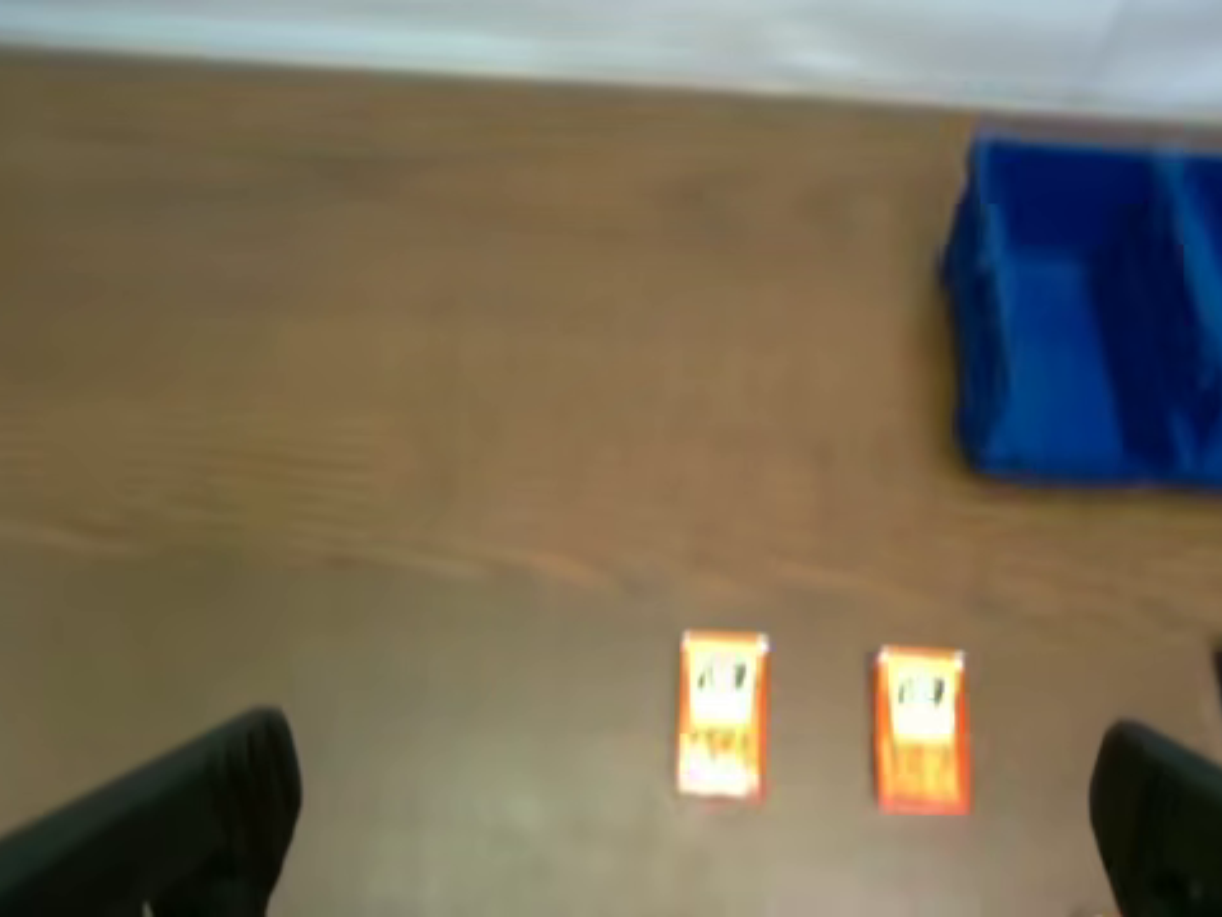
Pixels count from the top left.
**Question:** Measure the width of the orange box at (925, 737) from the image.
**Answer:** 1.6 in

